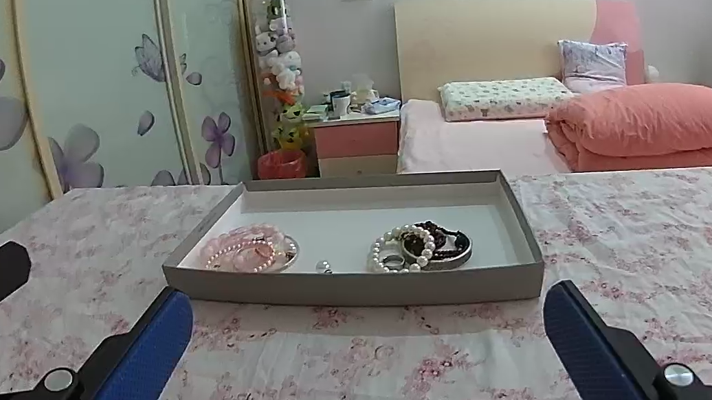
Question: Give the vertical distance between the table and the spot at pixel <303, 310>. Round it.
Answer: The spot at pixel <303, 310> is 0 inches above the table.

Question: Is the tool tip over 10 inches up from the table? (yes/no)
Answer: No

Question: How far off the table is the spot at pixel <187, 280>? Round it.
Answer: The spot at pixel <187, 280> is 1 inch above the table.

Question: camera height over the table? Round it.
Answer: The camera is 9 inches above the table.

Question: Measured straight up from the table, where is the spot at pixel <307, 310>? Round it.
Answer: Relative to the table, the height of the spot at pixel <307, 310> is 0 inches.

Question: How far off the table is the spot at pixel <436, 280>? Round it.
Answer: Relative to the table, the height of the spot at pixel <436, 280> is 1 inch.

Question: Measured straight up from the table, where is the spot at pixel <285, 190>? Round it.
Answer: Measured up from the table, the spot at pixel <285, 190> is at 1 inch.

